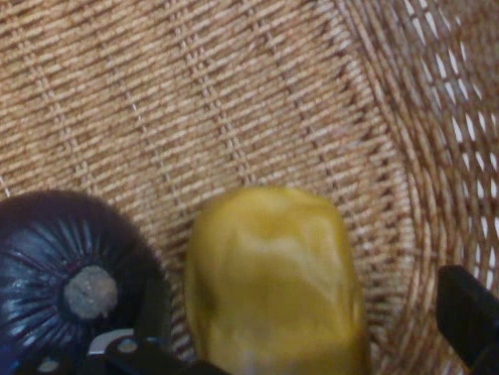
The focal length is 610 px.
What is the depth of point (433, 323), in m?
0.223
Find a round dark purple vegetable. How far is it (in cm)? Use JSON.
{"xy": [15, 301], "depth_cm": 16.9}
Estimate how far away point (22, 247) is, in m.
0.172
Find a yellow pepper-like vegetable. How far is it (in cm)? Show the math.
Position in the image: (279, 282)
Edges: (187, 298), (358, 281)
Size in the image = sqrt((358 - 187)^2 + (298 - 281)^2) = 172 px
True size ≈ 6.0 cm
Depth = focal length * true size / size in the image = 610 * 6.0 / 172 = 21.3 cm
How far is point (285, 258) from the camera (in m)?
0.196
